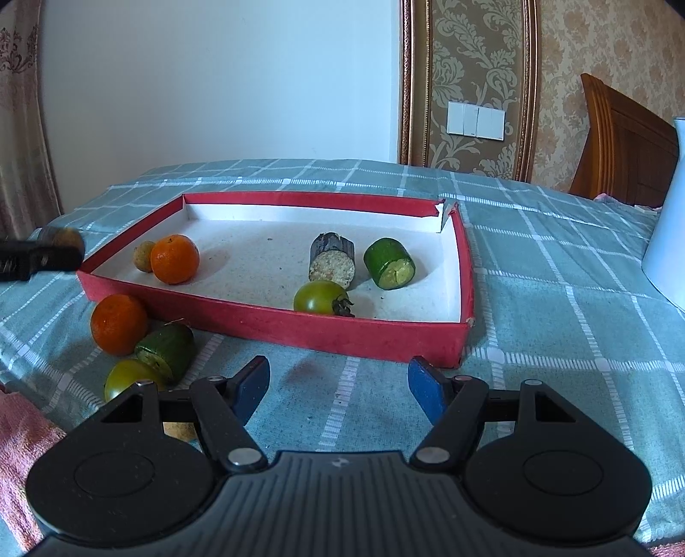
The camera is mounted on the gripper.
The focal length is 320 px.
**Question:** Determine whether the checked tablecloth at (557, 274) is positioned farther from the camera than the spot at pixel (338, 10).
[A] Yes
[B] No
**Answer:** B

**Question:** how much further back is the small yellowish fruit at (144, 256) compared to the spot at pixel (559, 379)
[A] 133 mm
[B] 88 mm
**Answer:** B

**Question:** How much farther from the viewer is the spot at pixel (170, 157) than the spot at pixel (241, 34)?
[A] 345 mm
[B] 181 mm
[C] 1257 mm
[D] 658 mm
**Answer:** B

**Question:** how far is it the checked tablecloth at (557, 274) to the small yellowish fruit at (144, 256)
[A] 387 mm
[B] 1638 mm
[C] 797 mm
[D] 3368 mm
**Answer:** A

